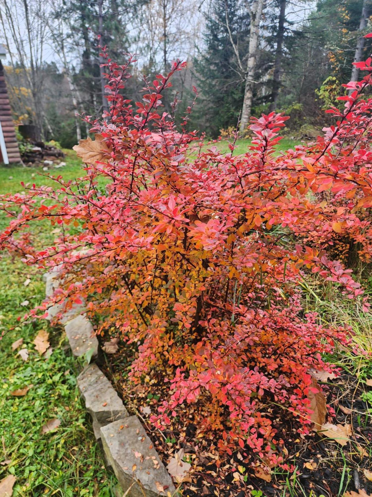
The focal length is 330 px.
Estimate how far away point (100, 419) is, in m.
1.203
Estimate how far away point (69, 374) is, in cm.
149.2
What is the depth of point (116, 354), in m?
1.491
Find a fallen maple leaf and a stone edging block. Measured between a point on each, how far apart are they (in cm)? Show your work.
Fallen maple leaf: pixel (317, 405), depth: about 106.5 cm
Stone edging block: pixel (100, 396), depth: about 125.3 cm
Offset in the image plane: about 74.7 cm
Depth offset = 125.3 - 106.5 = 18.8 cm
Straight-line distance = sqrt(offset in the image plane^2 + depth offset^2) = sqrt(74.7^2 + 18.8^2) = 77.0 cm
